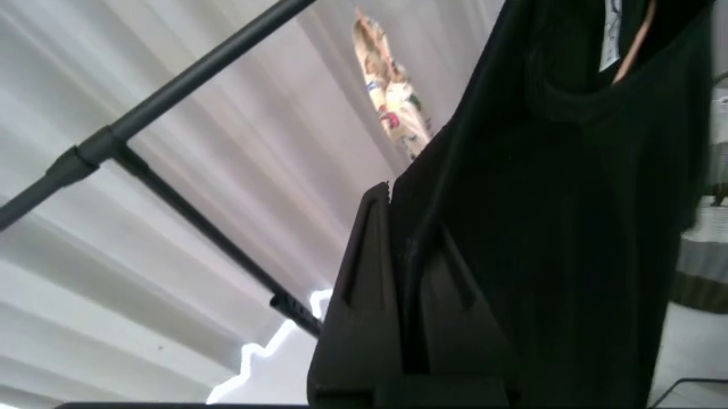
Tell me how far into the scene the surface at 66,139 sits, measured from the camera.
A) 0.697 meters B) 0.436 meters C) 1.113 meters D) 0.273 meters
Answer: A
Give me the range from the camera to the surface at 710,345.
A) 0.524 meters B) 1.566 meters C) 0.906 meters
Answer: C
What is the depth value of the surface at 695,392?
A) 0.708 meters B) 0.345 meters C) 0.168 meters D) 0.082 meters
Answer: A
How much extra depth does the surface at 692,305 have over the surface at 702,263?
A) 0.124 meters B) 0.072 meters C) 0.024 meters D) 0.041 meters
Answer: A
